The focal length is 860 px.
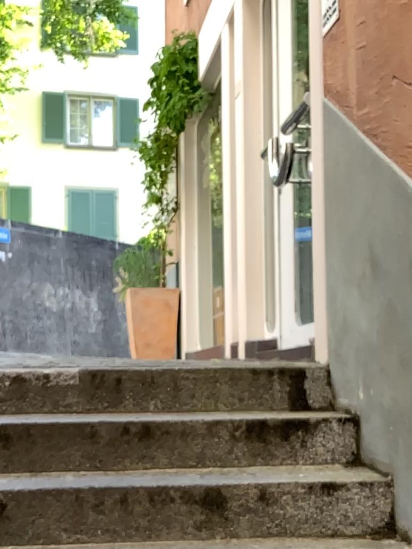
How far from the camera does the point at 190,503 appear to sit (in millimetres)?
2430

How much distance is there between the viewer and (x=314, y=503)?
8.06 ft

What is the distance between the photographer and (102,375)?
301cm

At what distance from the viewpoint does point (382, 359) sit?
2604 millimetres

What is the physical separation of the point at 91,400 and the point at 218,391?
0.45 meters

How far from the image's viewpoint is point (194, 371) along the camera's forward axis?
307 cm

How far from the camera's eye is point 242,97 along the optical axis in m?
4.79

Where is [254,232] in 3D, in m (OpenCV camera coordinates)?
(0.26, -0.22, 4.63)

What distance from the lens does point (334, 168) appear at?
3119 mm

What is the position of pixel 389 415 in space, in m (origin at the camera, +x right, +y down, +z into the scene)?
(0.54, 0.42, 2.53)

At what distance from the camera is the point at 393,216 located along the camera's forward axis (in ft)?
8.28

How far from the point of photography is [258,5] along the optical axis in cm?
444

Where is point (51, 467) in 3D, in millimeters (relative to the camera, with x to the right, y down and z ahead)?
(-465, 580, 2530)
